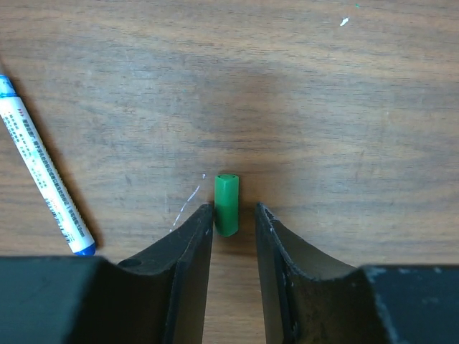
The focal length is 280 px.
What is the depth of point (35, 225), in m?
0.163
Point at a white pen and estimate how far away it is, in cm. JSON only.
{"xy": [13, 112], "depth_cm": 13.9}
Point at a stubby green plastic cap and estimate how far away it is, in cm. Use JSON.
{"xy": [226, 183], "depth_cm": 13.9}
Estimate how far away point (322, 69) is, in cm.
13.3
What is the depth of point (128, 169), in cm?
15.1
